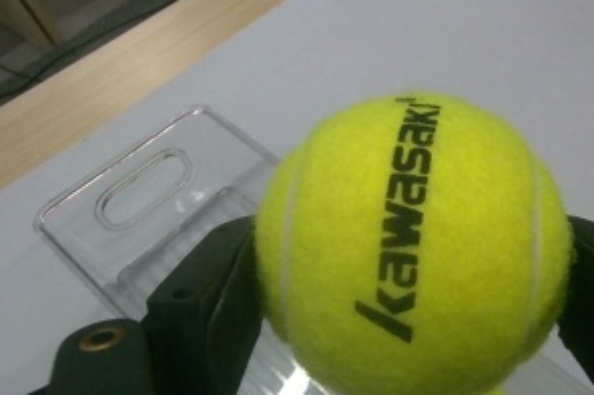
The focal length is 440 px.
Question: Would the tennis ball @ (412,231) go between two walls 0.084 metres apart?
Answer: Yep.

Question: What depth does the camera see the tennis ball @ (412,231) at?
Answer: Estimated at 5.8 centimetres.

